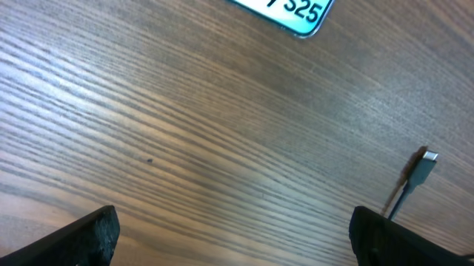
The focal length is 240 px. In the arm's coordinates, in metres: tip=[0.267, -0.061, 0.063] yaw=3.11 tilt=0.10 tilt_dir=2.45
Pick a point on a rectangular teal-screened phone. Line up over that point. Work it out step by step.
Rectangular teal-screened phone: at (298, 15)
Where the gripper would land: (227, 126)
Gap right in the image ≈ 0.037 m
Gap up in the image ≈ 0.069 m
Image right, in the arm's axes = (cos(yaw), sin(yaw)) = (cos(3.11), sin(3.11)) = (-1.000, 0.032)
Image up, in the arm's axes = (-sin(yaw), cos(yaw)) = (-0.032, -1.000)
Move = gap right · image right + gap up · image up = 0.037 · (-1.000, 0.032) + 0.069 · (-0.032, -1.000) = (-0.039, -0.068) m
New position = tip + move = (0.267, -0.061) + (-0.039, -0.068) = (0.228, -0.129) m
Distance to move = √((-0.039)² + (-0.068)²) = 0.078 m
Lined up before the move (within 0.02 m)? 0.078 ≥ 0.02, so no
